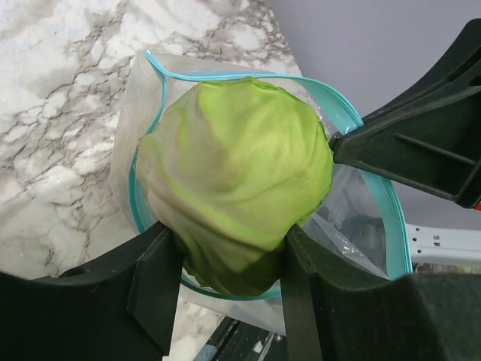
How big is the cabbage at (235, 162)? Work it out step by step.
Physical size ≈ 7.5 cm
Opposite edges: (185, 252), (278, 87)
Size in pixels = √((278 − 185)² + (252 − 87)²) = 189 px
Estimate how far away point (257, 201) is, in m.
0.105
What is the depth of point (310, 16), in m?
0.636
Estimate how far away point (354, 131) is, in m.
0.158
